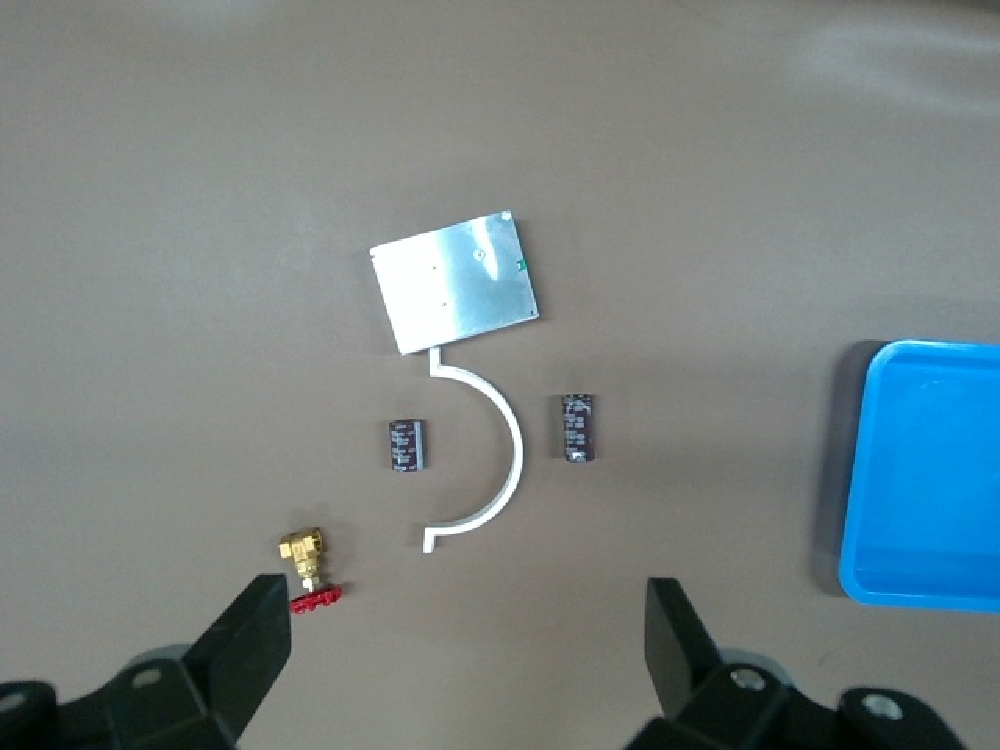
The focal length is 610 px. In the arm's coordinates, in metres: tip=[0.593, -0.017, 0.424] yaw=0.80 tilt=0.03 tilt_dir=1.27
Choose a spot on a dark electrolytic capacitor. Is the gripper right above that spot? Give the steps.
Dark electrolytic capacitor: at (578, 407)
Going straight down, the gripper lands at: (483, 412)
Offset right in the picture ≈ 0.089 m
Offset up in the picture ≈ 0.007 m
Picture right, in the arm's axes = (cos(yaw), sin(yaw)) = (cos(0.80), sin(0.80)) = (0.697, 0.717)
Picture up, in the arm's axes = (-sin(yaw), cos(yaw)) = (-0.717, 0.697)
Move = offset right × picture right + offset up × picture up = 0.089 × (0.697, 0.717) + 0.007 × (-0.717, 0.697) = (0.057, 0.069) m
New position = tip + move = (0.593, -0.017) + (0.057, 0.069) = (0.650, 0.052) m
Distance to move = √(0.057² + 0.069²) = 0.089 m
Lined up (within 0.02 m)? 0.089 ≥ 0.02, so no
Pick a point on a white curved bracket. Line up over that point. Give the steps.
White curved bracket: at (439, 371)
Going straight down, the gripper lands at: (483, 412)
Offset right in the picture ≈ -0.040 m
Offset up in the picture ≈ 0.043 m
Picture right, in the arm's axes = (cos(yaw), sin(yaw)) = (cos(0.80), sin(0.80)) = (0.697, 0.717)
Picture up, in the arm's axes = (-sin(yaw), cos(yaw)) = (-0.717, 0.697)
Move = offset right × picture right + offset up × picture up = -0.040 × (0.697, 0.717) + 0.043 × (-0.717, 0.697) = (-0.059, 0.001) m
New position = tip + move = (0.593, -0.017) + (-0.059, 0.001) = (0.534, -0.016) m
Distance to move = √((-0.059)² + 0.001²) = 0.059 m
Lined up before moving (within 0.02 m)? 0.059 ≥ 0.02, so no
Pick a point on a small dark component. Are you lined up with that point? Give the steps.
Small dark component: at (403, 430)
Going straight down, the gripper lands at: (483, 412)
Offset right in the picture ≈ -0.074 m
Offset up in the picture ≈ -0.012 m
Picture right, in the arm's axes = (cos(yaw), sin(yaw)) = (cos(0.80), sin(0.80)) = (0.697, 0.717)
Picture up, in the arm's axes = (-sin(yaw), cos(yaw)) = (-0.717, 0.697)
Move = offset right × picture right + offset up × picture up = -0.074 × (0.697, 0.717) + (-0.012) × (-0.717, 0.697) = (-0.043, -0.061) m
New position = tip + move = (0.593, -0.017) + (-0.043, -0.061) = (0.550, -0.078) m
Distance to move = √((-0.043)² + (-0.061)²) = 0.075 m
Lined up (within 0.02 m)? 0.075 ≥ 0.02, so no
